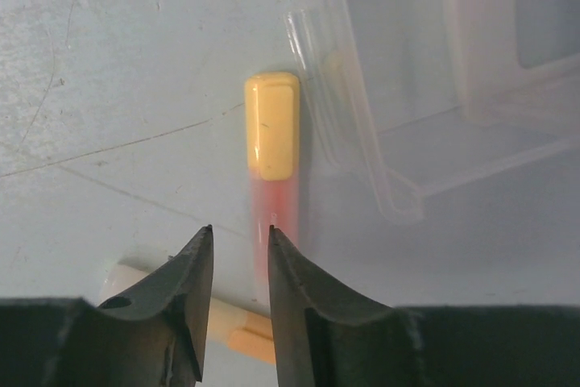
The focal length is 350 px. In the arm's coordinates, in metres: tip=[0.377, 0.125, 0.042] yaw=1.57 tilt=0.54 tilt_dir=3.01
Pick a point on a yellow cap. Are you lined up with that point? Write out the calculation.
Yellow cap: at (272, 137)
Where the gripper would land: (235, 205)
Error right in the picture ≈ 0.015 m
Error up in the picture ≈ 0.038 m
Picture right, in the arm's axes = (cos(yaw), sin(yaw)) = (cos(1.57), sin(1.57)) = (0.001, 1.000)
Picture up, in the arm's axes = (-sin(yaw), cos(yaw)) = (-1.000, 0.001)
Move = error right * picture right + error up * picture up = 0.015 * (0.001, 1.000) + 0.038 * (-1.000, 0.001) = (-0.038, 0.015) m
Target = tip + move = (0.377, 0.125) + (-0.038, 0.015) = (0.339, 0.140) m
Length of the move = sqrt((-0.038)^2 + 0.015^2) = 0.041 m
Lined up (within 0.02 m)? 0.041 >= 0.02, so no
